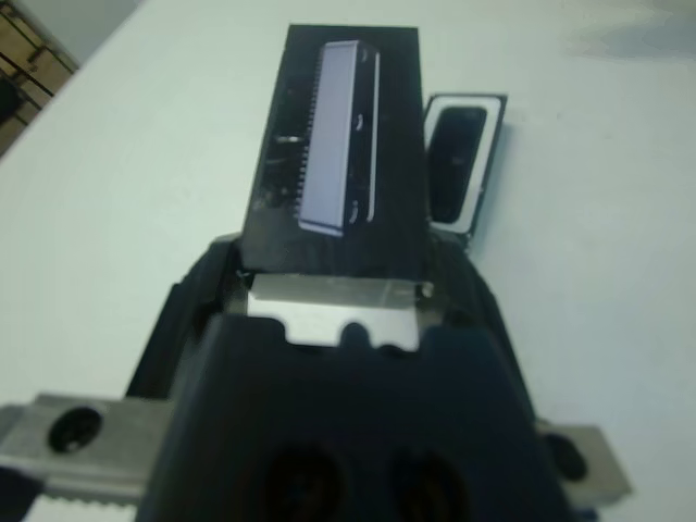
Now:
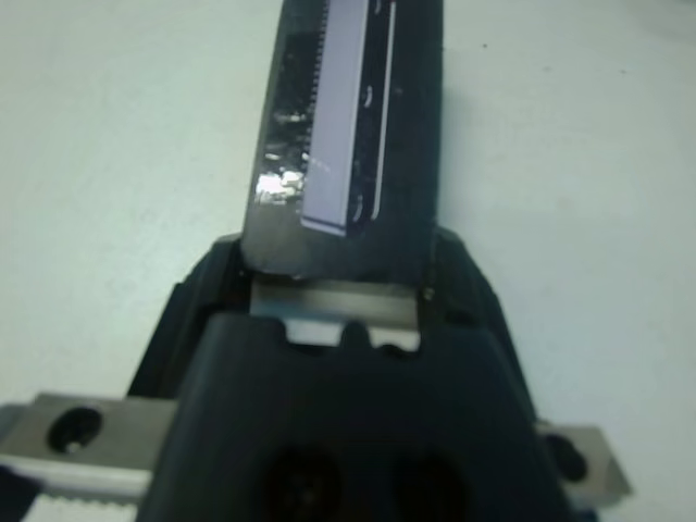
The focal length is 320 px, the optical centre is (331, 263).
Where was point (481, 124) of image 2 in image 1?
[532, 180]
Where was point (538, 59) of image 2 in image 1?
[595, 128]
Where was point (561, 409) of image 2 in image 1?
[535, 366]
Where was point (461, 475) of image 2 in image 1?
on the gripper
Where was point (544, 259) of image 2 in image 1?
[551, 277]
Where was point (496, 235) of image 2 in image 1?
[521, 258]
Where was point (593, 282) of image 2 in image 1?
[584, 296]
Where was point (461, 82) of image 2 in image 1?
[525, 147]
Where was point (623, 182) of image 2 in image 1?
[635, 230]
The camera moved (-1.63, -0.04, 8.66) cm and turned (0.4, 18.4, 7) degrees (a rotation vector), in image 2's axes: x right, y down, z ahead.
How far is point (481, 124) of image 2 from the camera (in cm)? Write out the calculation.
In image 1: (532, 180)
Lens distortion: small
Without the rotation = (532, 180) rotated by (-0.4, -18.4, -7) degrees = (400, 177)
Parallax in x = 400 - 481 = -81 px
Pixels from centre = 400 - 331 = 69 px
Depth = (focal length × move right - pixels from centre × move ahead) / parallax = (320 × (-1.63) - 69 × 8.66) / (-81) = (-521.6 - 597.54) / (-81) = -1119.14 / (-81) = 13.8 cm
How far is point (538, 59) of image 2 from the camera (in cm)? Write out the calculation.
In image 1: (595, 128)
Lens distortion: small
Without the rotation = (595, 128) rotated by (-0.4, -18.4, -7) degrees = (440, 133)
Parallax in x = 440 - 538 = -98 px
Pixels from centre = 440 - 331 = 109 px
Depth = (focal length × move right - pixels from centre × move ahead) / parallax = (320 × (-1.63) - 109 × 8.66) / (-98) = (-521.6 - 943.94) / (-98) = -1465.54 / (-98) = 15.0 cm
